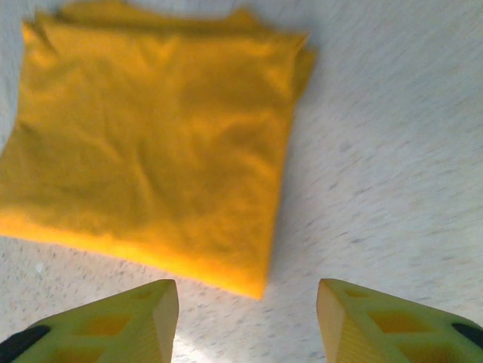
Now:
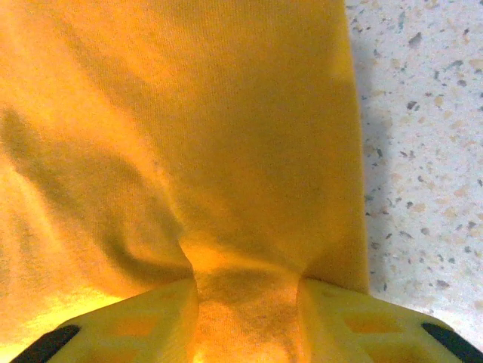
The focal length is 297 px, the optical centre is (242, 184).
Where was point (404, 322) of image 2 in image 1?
on the gripper
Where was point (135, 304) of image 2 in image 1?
on the gripper
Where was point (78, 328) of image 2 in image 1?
on the gripper
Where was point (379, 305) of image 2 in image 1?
on the gripper
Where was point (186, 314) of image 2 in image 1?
on the gripper
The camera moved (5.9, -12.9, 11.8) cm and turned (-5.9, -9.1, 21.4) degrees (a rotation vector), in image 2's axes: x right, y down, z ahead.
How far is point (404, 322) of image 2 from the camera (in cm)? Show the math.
Match in image 1: it moves with the camera, so can't triangulate
Estimated depth: about 6.3 cm
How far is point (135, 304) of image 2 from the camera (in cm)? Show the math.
Match in image 1: it moves with the camera, so can't triangulate
Estimated depth: about 7.4 cm
